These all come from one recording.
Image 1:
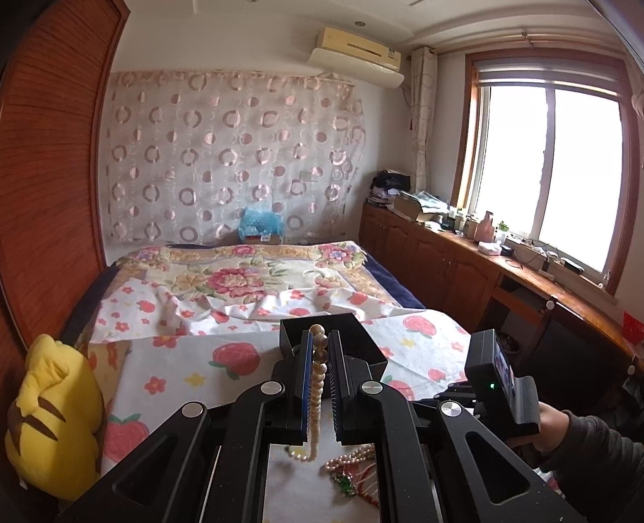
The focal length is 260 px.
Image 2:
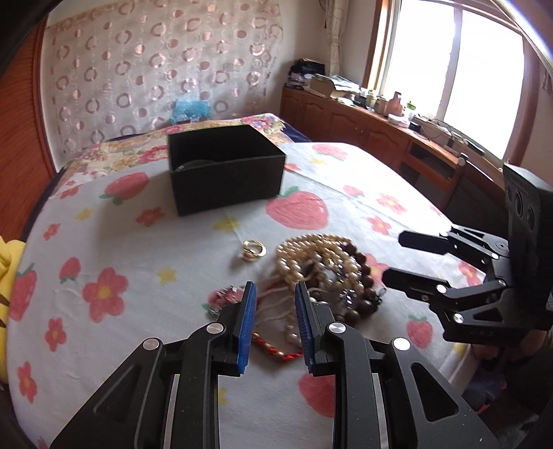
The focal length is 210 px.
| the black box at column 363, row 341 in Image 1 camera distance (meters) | 0.390 |
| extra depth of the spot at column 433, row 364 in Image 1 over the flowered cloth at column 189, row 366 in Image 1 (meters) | 0.077 |
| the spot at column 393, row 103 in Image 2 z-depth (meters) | 1.209 |
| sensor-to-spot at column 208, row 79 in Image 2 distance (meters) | 1.531 |
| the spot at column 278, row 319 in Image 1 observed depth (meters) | 0.907 |
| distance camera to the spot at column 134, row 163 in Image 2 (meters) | 0.831 |
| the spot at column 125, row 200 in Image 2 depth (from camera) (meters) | 0.227 |
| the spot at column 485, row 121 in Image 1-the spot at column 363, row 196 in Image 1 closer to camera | spot at column 485, row 121 in Image 1 |
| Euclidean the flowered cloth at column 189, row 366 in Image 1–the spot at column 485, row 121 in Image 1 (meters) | 2.436 |
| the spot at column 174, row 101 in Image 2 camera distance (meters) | 1.525 |
